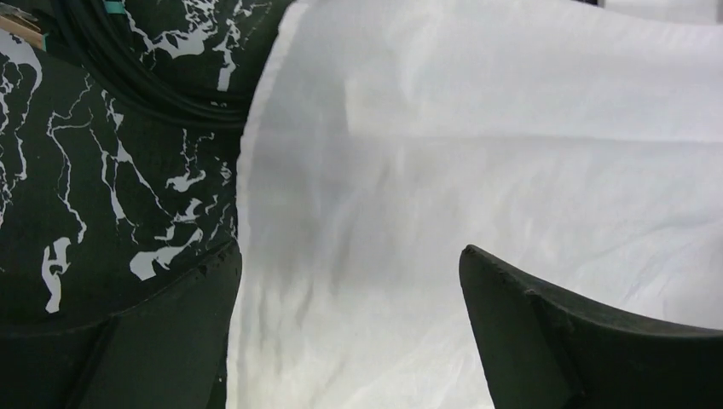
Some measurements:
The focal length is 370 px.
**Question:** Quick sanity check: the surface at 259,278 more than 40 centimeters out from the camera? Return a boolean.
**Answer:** false

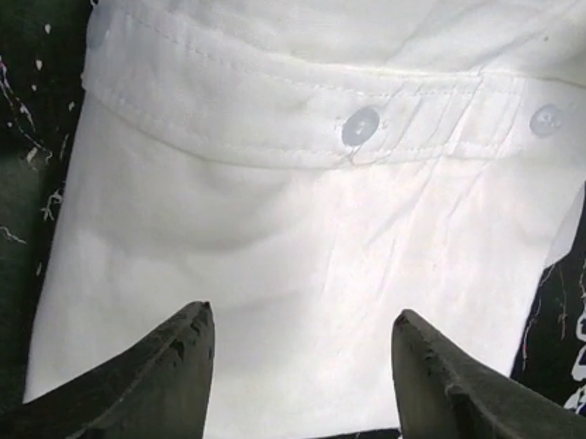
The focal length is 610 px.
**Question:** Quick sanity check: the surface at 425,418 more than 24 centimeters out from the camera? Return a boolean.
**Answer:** false

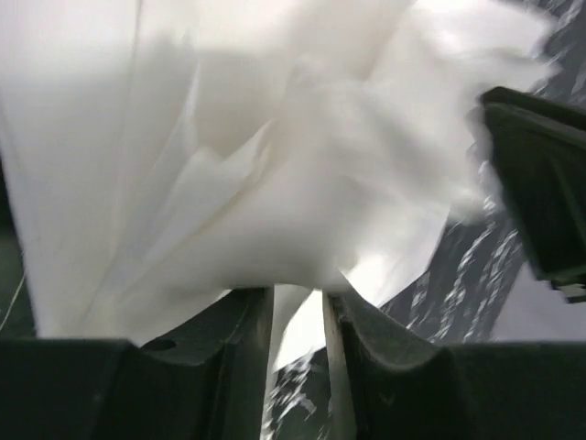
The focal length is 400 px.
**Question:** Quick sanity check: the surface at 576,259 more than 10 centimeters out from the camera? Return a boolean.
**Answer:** true

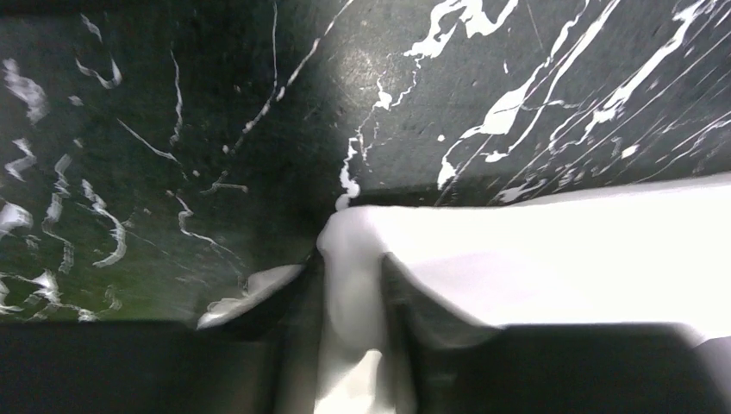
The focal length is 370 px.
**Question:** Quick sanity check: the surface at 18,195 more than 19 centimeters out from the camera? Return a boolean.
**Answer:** false

